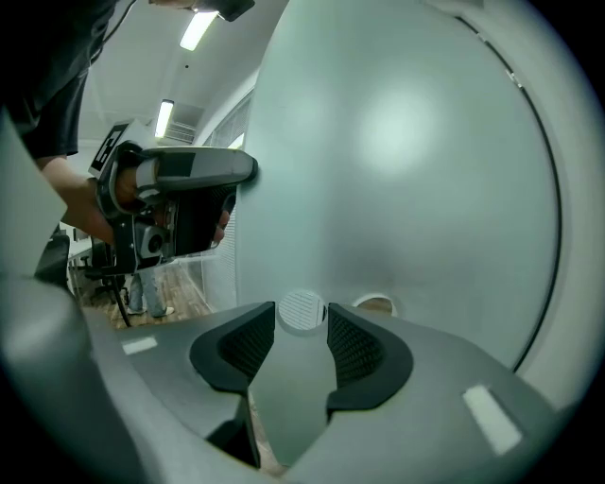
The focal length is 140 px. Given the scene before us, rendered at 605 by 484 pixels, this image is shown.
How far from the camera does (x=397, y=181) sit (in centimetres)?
34.7

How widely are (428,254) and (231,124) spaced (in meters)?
1.57

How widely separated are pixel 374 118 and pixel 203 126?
8.661ft

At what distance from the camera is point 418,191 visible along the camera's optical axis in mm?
315

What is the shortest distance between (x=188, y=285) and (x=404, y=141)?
2786 mm

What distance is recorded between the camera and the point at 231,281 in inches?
39.72

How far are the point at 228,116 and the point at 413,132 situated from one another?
153.8 cm

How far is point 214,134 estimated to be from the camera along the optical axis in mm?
1238

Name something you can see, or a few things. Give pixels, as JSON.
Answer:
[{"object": "round fitting", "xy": [301, 313]}]

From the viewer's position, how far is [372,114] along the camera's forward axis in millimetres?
355

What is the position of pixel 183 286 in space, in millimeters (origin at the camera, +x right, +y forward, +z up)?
(-1836, 1769, -742)

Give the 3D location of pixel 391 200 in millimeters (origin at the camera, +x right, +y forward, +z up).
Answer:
(253, 357, 108)

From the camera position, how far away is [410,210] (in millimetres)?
332

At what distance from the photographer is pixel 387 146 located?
34.9 centimetres

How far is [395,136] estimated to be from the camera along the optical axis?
1.078ft
